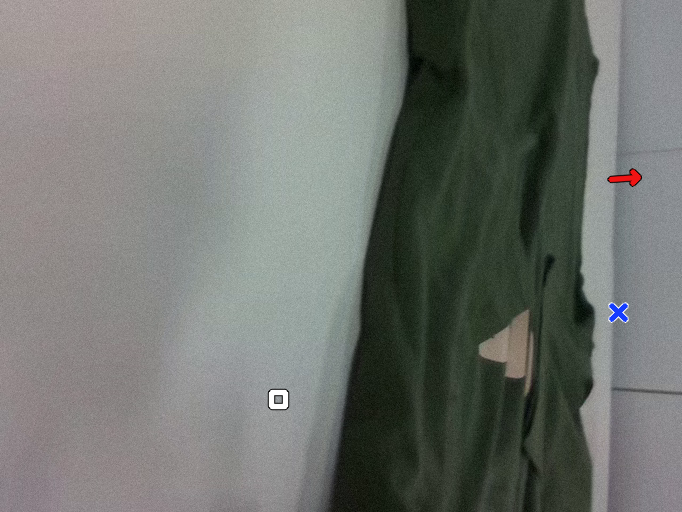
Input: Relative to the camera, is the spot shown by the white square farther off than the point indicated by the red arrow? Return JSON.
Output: {"value": false}
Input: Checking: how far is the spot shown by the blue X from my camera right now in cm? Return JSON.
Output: {"value_cm": 97.0}
